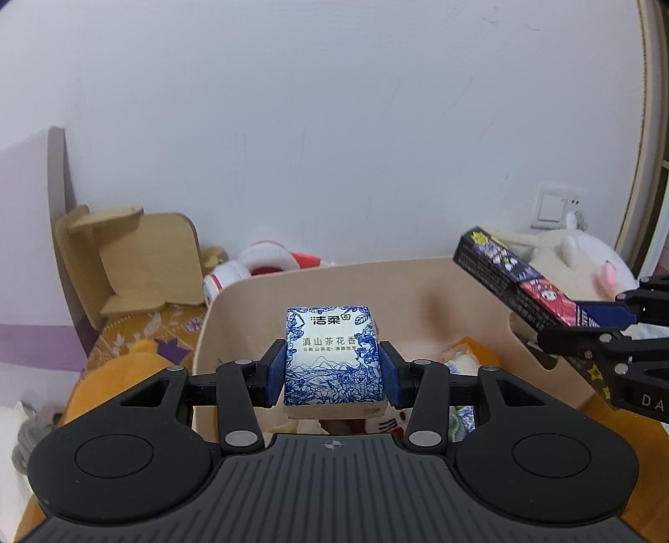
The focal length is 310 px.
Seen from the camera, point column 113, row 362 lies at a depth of 18.6 centimetres.
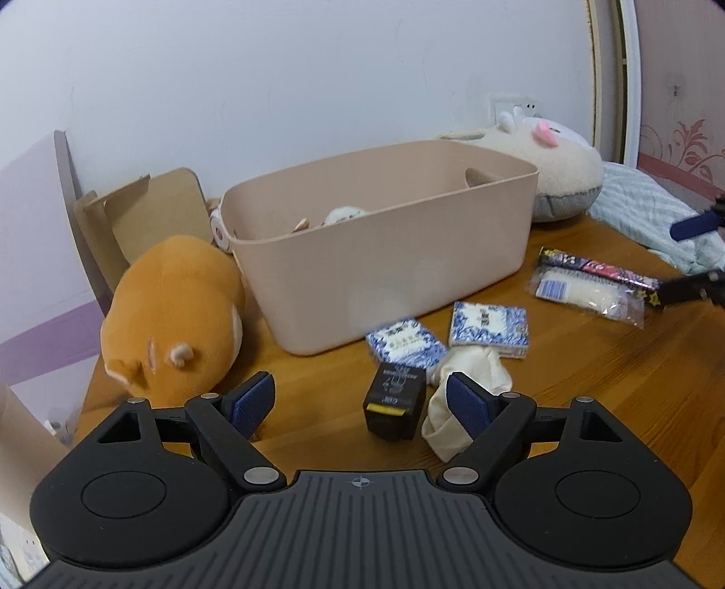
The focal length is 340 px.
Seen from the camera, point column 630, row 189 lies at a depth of 46.3 centimetres.
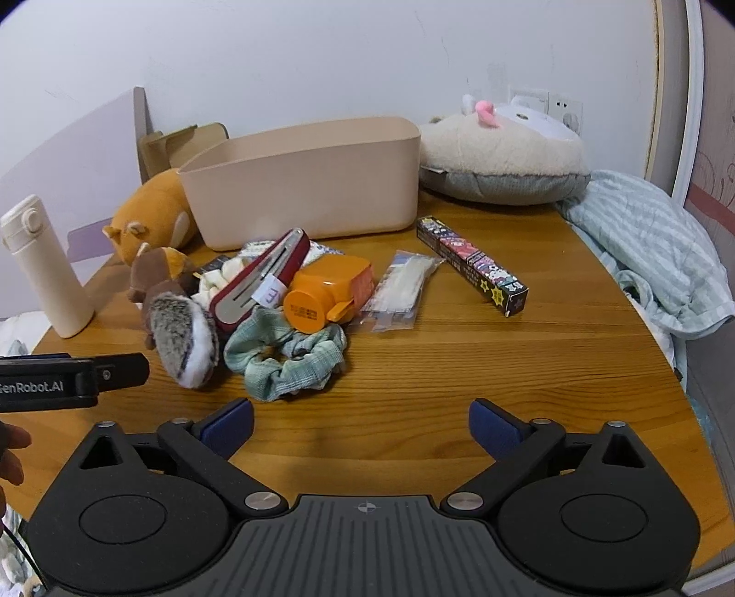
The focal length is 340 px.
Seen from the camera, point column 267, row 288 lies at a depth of 26.6 centimetres.
